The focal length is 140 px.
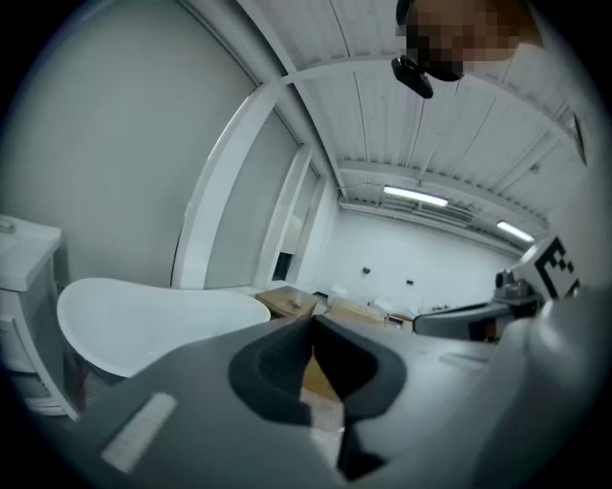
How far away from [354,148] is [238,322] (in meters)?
3.133

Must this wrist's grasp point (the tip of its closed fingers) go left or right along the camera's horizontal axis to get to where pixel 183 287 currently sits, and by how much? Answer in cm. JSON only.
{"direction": "left", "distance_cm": 102.9}

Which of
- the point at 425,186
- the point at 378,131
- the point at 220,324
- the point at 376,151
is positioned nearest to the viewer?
the point at 220,324

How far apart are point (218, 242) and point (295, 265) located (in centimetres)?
173.5

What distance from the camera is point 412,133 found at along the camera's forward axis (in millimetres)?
1465

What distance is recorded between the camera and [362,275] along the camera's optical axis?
389.1 cm

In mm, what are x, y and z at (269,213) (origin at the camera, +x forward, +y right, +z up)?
(1959, -552, 447)

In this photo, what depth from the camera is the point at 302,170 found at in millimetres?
2035

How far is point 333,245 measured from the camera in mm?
4302

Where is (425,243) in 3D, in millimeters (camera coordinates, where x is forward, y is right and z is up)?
(3408, 3286, 57)

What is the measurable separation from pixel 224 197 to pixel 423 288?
4713 mm

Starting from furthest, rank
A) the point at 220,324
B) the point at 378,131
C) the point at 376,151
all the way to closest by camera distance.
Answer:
the point at 376,151 > the point at 378,131 > the point at 220,324

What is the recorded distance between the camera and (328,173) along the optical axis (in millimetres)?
2926

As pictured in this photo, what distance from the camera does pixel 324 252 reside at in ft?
13.187

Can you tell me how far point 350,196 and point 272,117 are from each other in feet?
10.459

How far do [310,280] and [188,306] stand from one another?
9.324 feet

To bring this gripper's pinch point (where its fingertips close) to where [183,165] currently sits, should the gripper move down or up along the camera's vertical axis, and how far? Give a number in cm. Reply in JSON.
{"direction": "up", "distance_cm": 67.7}

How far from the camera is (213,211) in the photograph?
3.461 feet

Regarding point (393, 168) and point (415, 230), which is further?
point (415, 230)

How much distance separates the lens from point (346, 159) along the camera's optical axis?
261.1cm

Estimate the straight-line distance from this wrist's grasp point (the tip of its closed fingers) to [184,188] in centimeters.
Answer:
137.9

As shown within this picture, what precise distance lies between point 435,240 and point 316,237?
344.3 centimetres

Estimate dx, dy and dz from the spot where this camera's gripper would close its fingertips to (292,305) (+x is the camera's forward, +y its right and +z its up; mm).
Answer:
(1380, -185, -602)

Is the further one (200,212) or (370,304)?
(370,304)

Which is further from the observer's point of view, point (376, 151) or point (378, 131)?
point (376, 151)

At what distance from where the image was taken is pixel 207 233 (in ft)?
3.430

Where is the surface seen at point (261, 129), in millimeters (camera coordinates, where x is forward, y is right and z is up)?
(1375, -549, 1361)
